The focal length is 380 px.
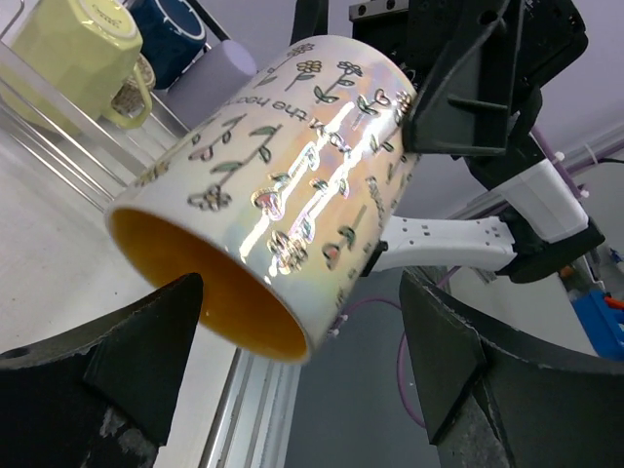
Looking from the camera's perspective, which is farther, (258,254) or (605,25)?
(605,25)

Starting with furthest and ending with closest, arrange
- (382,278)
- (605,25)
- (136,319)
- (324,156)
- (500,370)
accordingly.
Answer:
(382,278), (605,25), (324,156), (136,319), (500,370)

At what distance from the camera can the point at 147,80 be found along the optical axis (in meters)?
0.414

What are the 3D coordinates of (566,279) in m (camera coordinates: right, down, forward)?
(1.851, 0.315, 2.798)

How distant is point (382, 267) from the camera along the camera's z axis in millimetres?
469

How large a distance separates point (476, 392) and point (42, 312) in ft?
1.075

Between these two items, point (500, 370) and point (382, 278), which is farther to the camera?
point (382, 278)

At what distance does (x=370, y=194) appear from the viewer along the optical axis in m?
0.147

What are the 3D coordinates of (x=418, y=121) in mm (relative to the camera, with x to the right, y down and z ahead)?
(42, -48, 158)

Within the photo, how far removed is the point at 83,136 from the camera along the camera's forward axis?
0.398 meters

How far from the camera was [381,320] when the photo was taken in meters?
0.716

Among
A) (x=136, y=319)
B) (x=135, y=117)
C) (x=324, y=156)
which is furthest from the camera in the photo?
(x=135, y=117)

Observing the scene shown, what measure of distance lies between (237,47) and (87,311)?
0.346 m

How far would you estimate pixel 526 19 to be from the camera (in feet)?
0.794

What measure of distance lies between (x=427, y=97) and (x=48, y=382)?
0.529 ft

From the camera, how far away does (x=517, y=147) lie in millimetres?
328

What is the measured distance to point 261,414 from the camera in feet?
1.345

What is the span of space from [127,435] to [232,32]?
2.112ft

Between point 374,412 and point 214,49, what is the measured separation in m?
0.545

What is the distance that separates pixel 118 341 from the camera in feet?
0.314

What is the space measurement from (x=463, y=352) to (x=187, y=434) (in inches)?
12.78

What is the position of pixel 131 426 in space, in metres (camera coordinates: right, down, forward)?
(-0.052, 0.053, 0.105)

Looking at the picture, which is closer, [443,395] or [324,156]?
[443,395]
